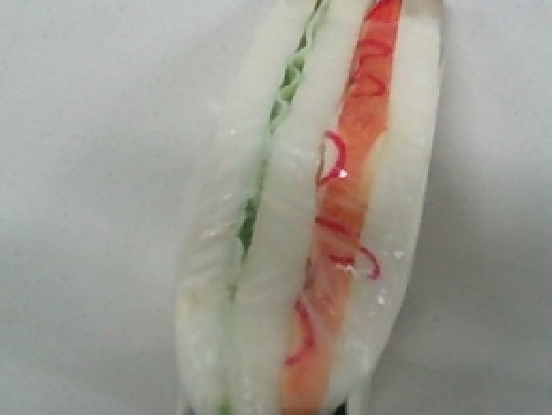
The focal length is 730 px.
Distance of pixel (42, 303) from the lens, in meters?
~0.243m
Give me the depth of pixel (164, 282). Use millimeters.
~236mm
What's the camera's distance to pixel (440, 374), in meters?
~0.231m
